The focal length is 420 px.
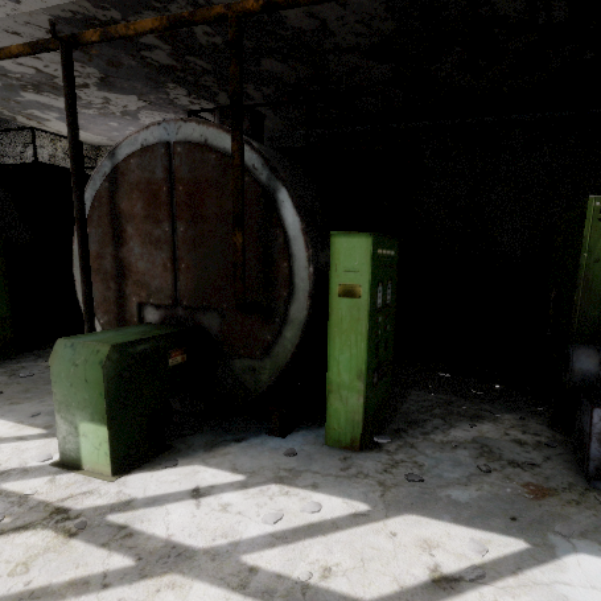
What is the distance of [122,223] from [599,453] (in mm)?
6179

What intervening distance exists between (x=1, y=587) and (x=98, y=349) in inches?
78.2

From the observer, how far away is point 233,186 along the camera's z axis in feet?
15.0

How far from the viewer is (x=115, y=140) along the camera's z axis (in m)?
20.4

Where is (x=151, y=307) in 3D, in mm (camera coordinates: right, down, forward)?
(-1921, 121, 5771)

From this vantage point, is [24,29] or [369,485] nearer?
[369,485]

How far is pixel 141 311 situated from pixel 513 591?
16.8 feet

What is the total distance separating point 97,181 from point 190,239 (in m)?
1.64

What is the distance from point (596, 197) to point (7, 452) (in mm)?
7246

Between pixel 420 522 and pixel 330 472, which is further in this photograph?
pixel 330 472

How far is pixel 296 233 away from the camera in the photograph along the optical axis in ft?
15.7

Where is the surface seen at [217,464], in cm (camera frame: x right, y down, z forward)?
(-87, 176, 445)

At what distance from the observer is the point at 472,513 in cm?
347

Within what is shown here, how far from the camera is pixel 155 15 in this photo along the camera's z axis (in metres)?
9.58

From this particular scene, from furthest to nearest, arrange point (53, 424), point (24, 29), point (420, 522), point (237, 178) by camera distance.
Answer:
point (24, 29) → point (53, 424) → point (237, 178) → point (420, 522)

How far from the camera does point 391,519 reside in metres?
3.41

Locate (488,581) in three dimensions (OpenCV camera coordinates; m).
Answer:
(1.32, 1.98, 2.67)

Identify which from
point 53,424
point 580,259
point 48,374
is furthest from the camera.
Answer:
point 48,374

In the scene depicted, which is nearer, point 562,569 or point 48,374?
point 562,569

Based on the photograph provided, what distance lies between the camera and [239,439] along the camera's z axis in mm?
5078

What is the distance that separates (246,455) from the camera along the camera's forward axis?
466 cm

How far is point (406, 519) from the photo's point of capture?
3401mm

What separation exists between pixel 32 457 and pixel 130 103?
44.5ft
